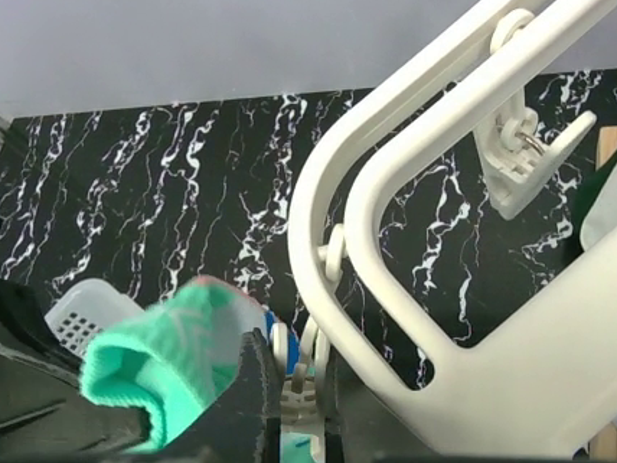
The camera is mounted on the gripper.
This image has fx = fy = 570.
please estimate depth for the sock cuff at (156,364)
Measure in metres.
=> 0.174
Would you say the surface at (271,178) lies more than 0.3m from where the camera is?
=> yes
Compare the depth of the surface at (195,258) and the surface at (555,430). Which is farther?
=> surface at (195,258)
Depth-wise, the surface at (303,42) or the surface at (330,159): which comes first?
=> surface at (330,159)
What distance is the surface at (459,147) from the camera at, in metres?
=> 0.670
